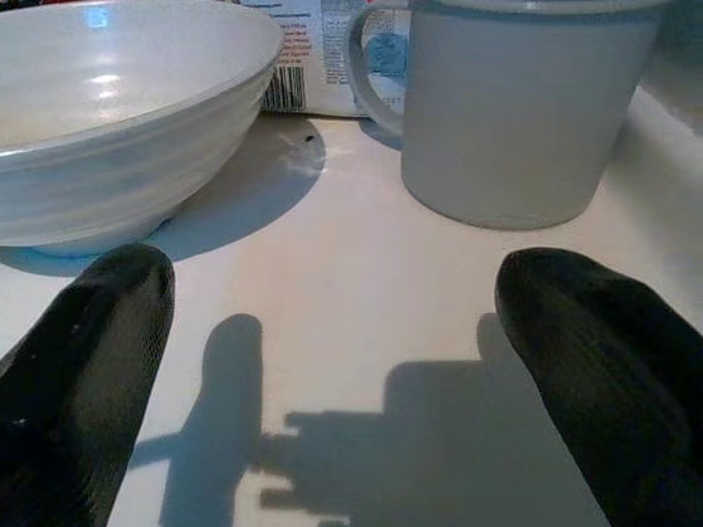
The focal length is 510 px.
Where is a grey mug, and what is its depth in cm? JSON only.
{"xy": [527, 82], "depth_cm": 15.3}
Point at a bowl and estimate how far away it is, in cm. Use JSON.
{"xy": [73, 118], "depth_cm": 24.2}
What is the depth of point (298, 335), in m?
0.149
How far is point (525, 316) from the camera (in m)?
0.093
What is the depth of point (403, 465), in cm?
11.6
